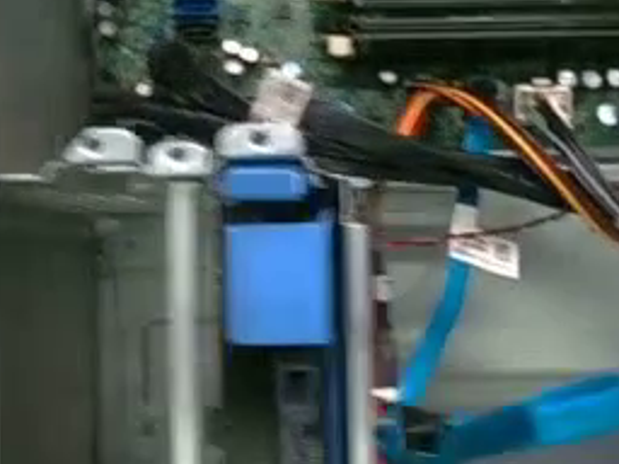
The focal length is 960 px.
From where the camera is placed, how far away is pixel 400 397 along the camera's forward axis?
0.289 meters

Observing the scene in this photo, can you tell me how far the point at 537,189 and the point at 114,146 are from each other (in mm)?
140

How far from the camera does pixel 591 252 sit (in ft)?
1.182

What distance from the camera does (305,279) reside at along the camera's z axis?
21.0cm

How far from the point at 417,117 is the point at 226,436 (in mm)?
139

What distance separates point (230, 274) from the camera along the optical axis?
0.211 metres

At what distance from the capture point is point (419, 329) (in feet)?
1.185

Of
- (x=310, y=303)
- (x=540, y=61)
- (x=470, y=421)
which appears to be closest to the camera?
(x=470, y=421)

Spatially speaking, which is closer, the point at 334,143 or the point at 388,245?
the point at 334,143

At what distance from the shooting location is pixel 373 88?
1.145 feet

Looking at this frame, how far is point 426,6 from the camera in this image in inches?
13.44

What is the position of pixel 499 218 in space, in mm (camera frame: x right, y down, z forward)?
(63, -4, 315)

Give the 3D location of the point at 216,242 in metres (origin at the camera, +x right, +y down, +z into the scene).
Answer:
(-0.020, 0.002, 0.219)

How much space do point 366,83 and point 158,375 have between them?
0.133 meters

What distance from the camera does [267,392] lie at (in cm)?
21.4

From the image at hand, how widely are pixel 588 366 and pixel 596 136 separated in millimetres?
88

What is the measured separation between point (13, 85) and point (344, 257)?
0.091 m

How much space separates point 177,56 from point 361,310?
0.126 metres

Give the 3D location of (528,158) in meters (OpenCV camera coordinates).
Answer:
(0.068, -0.023, 0.294)

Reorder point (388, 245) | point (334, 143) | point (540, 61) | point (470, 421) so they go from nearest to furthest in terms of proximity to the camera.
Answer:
point (470, 421) < point (334, 143) < point (540, 61) < point (388, 245)

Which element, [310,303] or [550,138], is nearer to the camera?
[310,303]

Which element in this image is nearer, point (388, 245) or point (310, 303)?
point (310, 303)

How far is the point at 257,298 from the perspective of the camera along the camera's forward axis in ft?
0.689
